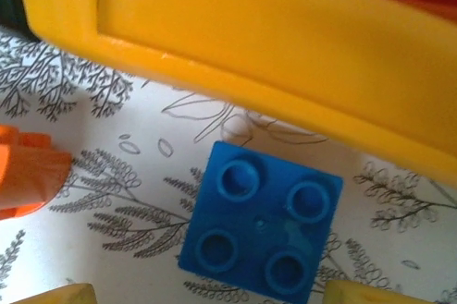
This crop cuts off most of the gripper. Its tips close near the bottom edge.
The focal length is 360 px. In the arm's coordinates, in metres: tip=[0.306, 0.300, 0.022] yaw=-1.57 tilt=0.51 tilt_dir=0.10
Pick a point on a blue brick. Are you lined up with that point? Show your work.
Blue brick: at (264, 222)
Going straight down, the gripper lands at: (212, 289)
Gap right in the picture ≈ 0.013 m
Gap up in the picture ≈ 0.021 m
Picture right, in the arm's axes = (cos(yaw), sin(yaw)) = (cos(-1.57), sin(-1.57)) = (0.001, -1.000)
Picture up, in the arm's axes = (-sin(yaw), cos(yaw)) = (1.000, 0.001)
Move = gap right · picture right + gap up · picture up = 0.013 · (0.001, -1.000) + 0.021 · (1.000, 0.001) = (0.021, -0.013) m
Goal = tip + move = (0.306, 0.300) + (0.021, -0.013) = (0.327, 0.287) m
Distance to move = √(0.021² + (-0.013)²) = 0.025 m
Lined up (within 0.02 m)? 0.025 ≥ 0.02, so no
